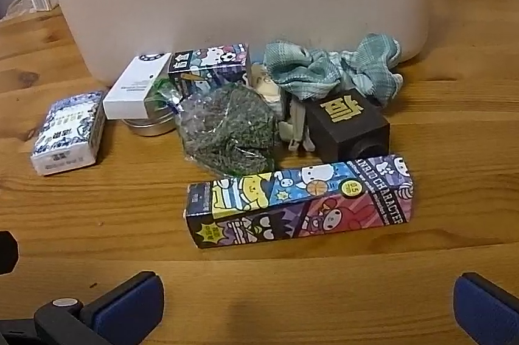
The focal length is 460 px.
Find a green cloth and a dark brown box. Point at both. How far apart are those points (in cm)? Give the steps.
Green cloth: at (337, 69), depth ≈ 25.9 cm
Dark brown box: at (349, 124), depth ≈ 23.9 cm
Offset in the image plane ≈ 3.4 cm
Depth offset = 25.9 - 23.9 = 2.0 cm
Total distance = √(offset in the image plane² + depth offset²) = √(3.4² + 2.0²) = 3.9 cm
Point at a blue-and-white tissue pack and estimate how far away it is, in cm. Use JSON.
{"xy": [69, 133], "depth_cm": 27.0}
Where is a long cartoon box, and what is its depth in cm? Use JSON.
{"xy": [300, 208], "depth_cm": 21.7}
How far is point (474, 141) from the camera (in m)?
0.269
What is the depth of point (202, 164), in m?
0.259
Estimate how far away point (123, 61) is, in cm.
31.3
